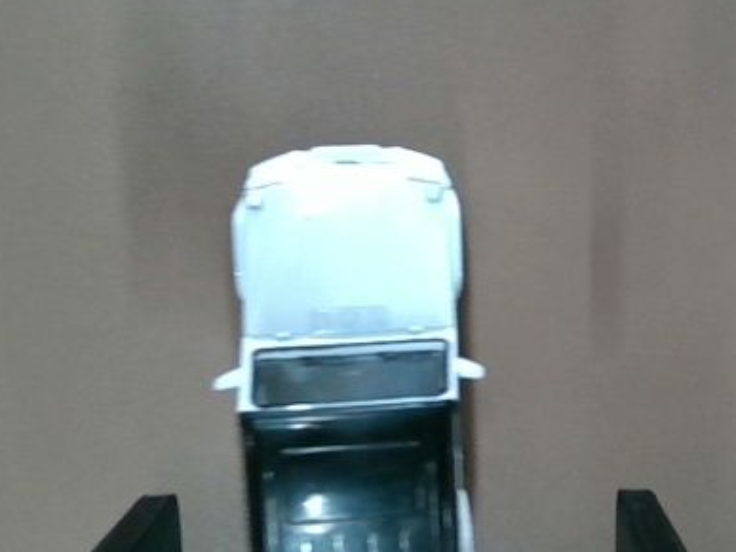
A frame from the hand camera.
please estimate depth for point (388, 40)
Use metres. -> roughly 0.183m
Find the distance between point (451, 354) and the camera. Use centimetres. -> roughly 16.1cm
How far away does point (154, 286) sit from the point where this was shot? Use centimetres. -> roughly 19.5cm
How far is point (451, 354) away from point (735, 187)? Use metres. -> roughly 0.093m
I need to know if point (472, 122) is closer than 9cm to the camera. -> nope
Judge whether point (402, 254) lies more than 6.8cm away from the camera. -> yep
